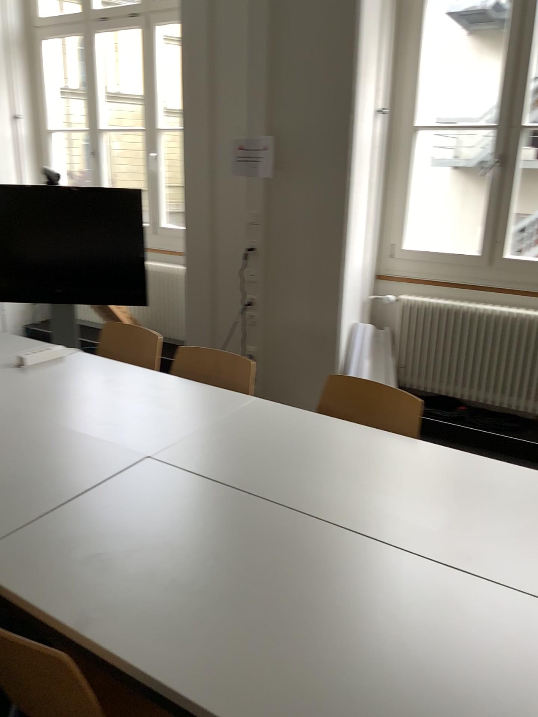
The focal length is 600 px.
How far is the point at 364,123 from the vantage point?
3.53 metres

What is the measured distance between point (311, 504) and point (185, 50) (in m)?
3.20

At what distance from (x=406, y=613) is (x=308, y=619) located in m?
0.20

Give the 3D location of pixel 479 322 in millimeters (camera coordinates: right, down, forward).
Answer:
(1270, -172, 3588)

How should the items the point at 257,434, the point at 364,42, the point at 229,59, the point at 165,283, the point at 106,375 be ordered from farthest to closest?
the point at 165,283
the point at 229,59
the point at 364,42
the point at 106,375
the point at 257,434

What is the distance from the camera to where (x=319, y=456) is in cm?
185

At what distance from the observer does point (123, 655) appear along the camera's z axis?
1.09m

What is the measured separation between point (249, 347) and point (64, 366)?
5.09ft

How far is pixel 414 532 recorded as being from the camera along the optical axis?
4.80 ft

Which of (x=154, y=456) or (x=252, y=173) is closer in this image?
(x=154, y=456)

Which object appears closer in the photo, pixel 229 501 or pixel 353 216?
pixel 229 501

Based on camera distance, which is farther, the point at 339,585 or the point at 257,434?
the point at 257,434

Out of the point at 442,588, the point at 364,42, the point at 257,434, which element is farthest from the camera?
the point at 364,42

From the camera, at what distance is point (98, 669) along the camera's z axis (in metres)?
1.08

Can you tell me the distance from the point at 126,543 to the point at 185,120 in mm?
3126

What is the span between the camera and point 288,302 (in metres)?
3.76

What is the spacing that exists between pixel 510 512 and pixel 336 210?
7.45 ft

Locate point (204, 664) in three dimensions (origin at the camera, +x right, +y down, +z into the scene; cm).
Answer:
(-11, 56, 107)

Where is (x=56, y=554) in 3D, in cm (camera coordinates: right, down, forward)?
(-48, 46, 135)

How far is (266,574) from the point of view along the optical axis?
1.30 metres

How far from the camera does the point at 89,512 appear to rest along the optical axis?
1.51 m

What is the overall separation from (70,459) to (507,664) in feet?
4.13

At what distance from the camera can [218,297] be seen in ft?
13.2
